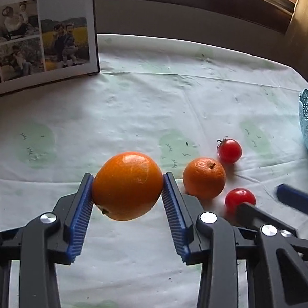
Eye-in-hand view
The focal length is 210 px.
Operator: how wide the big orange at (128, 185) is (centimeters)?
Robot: 4.0 cm
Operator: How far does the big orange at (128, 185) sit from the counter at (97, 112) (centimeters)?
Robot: 16.2 cm
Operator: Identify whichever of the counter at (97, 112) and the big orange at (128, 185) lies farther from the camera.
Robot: the counter
